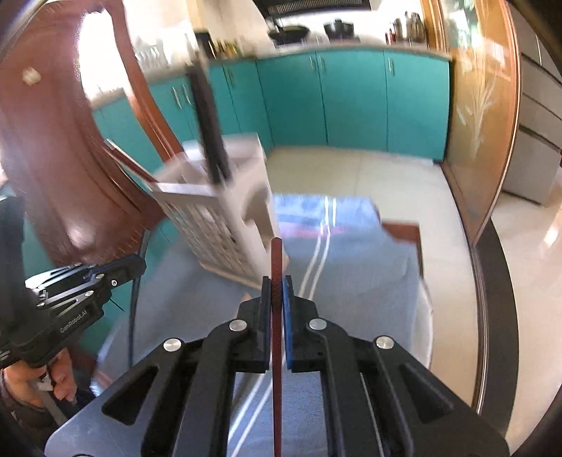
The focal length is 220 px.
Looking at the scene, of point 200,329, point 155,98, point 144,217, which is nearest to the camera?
point 200,329

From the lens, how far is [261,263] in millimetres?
250

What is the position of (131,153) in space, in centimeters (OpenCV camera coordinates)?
(-51.8, -26.6, 60.6)

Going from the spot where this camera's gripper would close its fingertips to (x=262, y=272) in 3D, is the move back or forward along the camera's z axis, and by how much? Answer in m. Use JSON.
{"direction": "forward", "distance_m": 0.132}

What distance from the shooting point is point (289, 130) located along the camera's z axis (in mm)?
1433

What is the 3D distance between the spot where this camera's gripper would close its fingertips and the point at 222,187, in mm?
94

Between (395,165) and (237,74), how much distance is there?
1.121 metres

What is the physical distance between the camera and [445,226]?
0.787m

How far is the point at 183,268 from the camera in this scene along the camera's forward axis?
0.323m

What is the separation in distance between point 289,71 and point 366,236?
1.318 m

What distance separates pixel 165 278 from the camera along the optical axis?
1.026ft

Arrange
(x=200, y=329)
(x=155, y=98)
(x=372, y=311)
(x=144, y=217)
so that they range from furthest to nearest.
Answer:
(x=155, y=98) > (x=144, y=217) > (x=200, y=329) > (x=372, y=311)

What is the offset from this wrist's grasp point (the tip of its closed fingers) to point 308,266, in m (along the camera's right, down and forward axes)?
(0.040, 0.014, 0.151)

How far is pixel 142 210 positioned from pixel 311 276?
10.59 inches

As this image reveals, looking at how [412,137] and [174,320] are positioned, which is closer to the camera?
[174,320]

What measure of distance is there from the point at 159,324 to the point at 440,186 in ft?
4.558

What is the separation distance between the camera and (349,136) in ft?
4.238

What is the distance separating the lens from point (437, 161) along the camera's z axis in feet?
3.686

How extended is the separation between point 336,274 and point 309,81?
1.312 meters

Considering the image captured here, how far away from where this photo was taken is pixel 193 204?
8.16 inches

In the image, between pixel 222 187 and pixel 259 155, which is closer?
pixel 222 187

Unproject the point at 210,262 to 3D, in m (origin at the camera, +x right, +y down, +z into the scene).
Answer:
(-0.100, 0.051, 0.311)

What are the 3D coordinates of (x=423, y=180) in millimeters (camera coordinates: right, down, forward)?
(865, -283, 1049)

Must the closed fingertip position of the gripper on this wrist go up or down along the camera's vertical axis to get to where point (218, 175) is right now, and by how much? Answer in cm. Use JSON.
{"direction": "up", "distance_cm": 7.8}

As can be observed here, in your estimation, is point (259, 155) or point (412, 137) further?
point (412, 137)

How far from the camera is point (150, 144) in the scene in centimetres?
67.2
